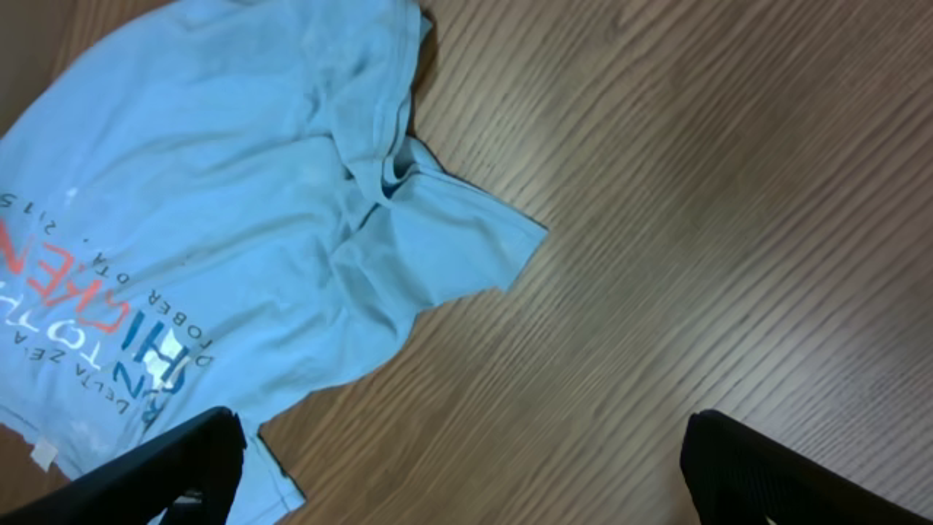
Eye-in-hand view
Operator: My fingers vs the fabric located at x=241, y=231: how far apart, left to right? A rough figure will do.
Robot: 19 cm left.
Operator: Forward gap along the gripper's pointing direction between gripper tips and the fabric located at x=241, y=231? A rough figure will do.
Robot: Estimated 30 cm.
